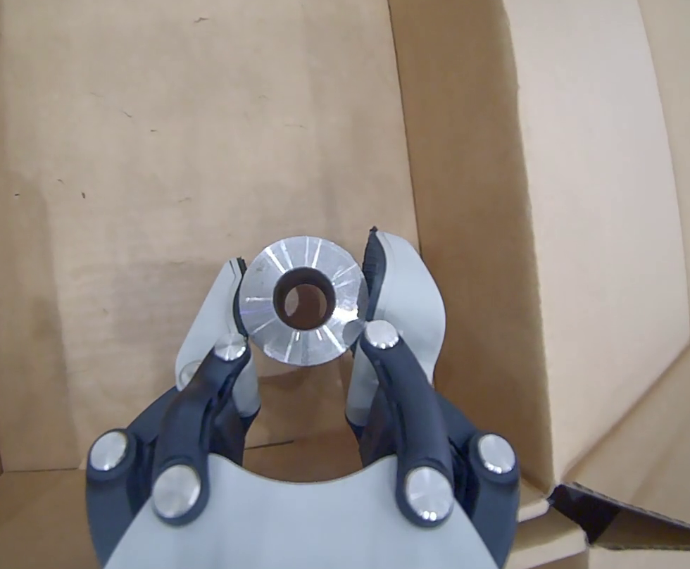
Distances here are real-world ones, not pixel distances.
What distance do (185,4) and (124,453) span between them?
0.183 metres

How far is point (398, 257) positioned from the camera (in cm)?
10.9

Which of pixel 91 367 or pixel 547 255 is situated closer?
pixel 547 255

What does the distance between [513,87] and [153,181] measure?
14.6 centimetres

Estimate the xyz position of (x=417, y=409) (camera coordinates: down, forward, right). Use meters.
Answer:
(0.026, 0.074, 0.015)

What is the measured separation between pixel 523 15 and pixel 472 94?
0.029 metres

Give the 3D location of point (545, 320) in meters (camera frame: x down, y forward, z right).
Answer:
(0.011, 0.109, 0.062)

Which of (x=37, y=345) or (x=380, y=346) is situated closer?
(x=380, y=346)

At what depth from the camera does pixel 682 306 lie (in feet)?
0.747

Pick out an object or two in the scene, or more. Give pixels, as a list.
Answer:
- silver metal ring [303,310]

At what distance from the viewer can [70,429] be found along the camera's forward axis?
5.48 inches

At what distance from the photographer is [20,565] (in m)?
0.090

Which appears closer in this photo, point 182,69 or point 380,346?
point 380,346

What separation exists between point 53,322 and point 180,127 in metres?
0.102

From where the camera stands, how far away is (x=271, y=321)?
0.104 m

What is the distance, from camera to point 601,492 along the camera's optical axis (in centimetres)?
11.0

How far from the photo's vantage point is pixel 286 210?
15.4 cm

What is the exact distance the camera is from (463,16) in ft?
0.378
